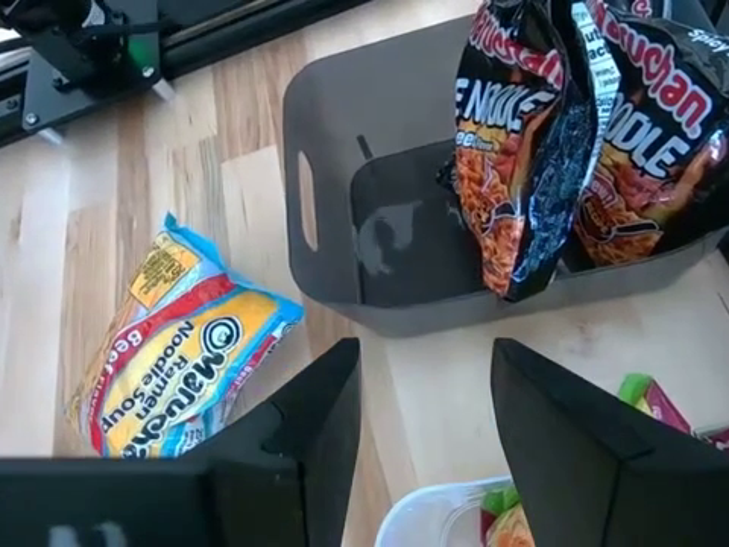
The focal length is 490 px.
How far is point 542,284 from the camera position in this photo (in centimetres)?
20.5

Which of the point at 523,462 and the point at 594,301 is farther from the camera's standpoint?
the point at 594,301

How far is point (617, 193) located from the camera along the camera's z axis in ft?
0.679

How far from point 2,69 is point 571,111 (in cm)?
49.6

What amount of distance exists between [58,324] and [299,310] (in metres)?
0.201

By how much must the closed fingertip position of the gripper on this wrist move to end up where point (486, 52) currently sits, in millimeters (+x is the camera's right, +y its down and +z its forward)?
(32, -104, 77)

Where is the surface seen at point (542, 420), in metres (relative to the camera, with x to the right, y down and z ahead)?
(0.028, 0.023, 0.076)

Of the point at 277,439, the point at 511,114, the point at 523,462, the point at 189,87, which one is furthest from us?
the point at 189,87

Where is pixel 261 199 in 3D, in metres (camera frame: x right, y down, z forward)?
(-0.070, -0.050, 0.339)

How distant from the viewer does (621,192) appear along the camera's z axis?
20.5cm

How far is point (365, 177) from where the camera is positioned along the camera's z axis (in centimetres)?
32.1

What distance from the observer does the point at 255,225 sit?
332 mm

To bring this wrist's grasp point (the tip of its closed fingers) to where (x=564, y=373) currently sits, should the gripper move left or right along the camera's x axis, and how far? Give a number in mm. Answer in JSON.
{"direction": "right", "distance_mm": 20}

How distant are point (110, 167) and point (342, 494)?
38.6 centimetres

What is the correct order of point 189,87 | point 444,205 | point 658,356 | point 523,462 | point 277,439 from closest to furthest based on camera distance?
point 277,439, point 523,462, point 658,356, point 444,205, point 189,87

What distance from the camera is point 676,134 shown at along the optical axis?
0.178m

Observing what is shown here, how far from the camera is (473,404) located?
9.77 inches

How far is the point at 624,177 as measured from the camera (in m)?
0.201

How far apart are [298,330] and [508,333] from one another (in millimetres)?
121

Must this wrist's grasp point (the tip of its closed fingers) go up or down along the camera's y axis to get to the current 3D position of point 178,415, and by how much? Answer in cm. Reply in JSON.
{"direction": "down", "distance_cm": 5.0}

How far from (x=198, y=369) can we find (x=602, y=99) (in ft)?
0.703

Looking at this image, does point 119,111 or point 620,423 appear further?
point 119,111

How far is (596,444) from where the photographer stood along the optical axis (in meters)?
0.061

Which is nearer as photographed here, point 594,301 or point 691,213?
point 691,213

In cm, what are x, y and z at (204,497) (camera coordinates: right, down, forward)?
(-1.1, 1.6, 3.5)

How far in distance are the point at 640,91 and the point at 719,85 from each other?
27mm

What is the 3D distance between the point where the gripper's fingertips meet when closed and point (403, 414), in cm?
15.8
